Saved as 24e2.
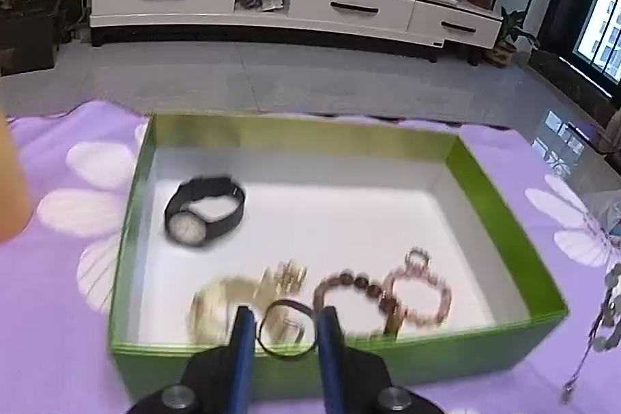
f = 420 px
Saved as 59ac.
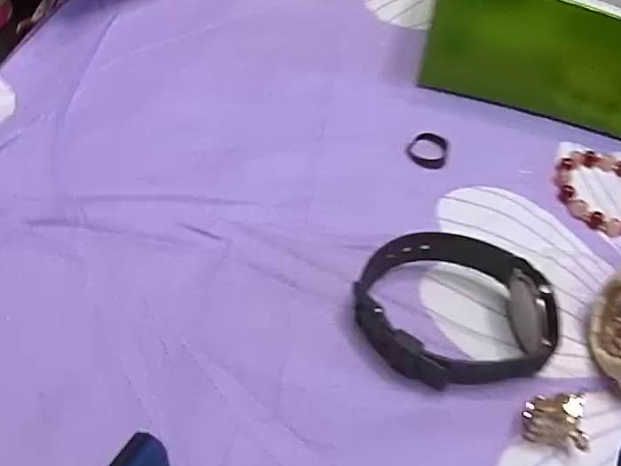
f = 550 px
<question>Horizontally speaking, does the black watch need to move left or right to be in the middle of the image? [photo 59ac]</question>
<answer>left</answer>
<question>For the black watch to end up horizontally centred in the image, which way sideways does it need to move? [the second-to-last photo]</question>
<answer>right</answer>
